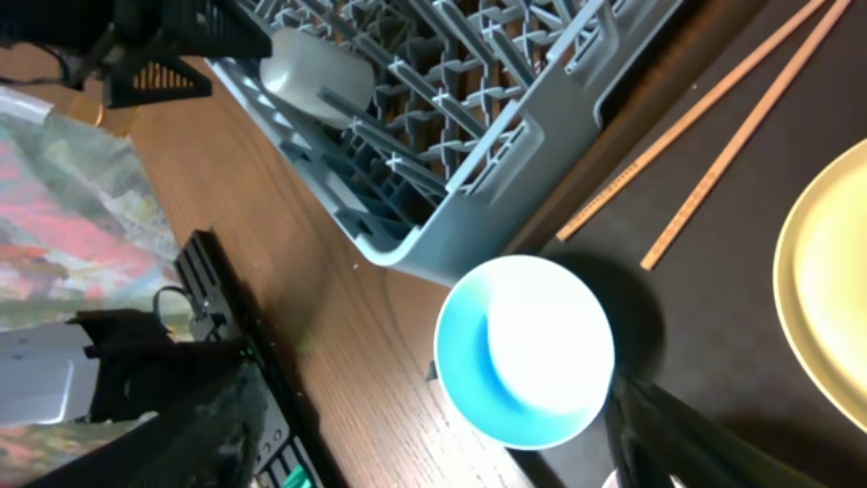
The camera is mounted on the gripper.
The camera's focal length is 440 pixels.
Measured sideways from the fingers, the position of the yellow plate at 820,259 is 8.4 in to the right.
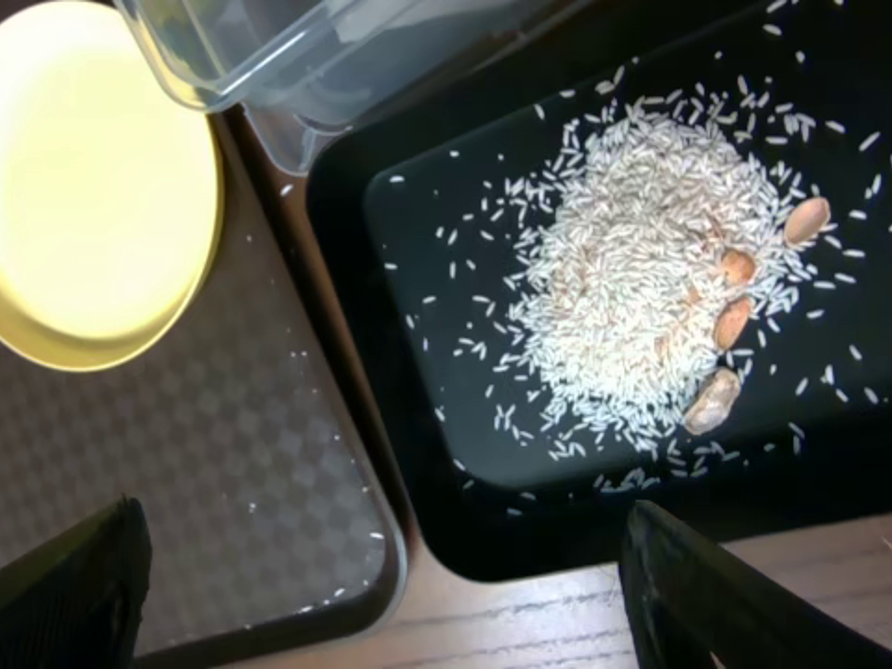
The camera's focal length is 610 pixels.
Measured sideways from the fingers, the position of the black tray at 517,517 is 2.4 in to the right.
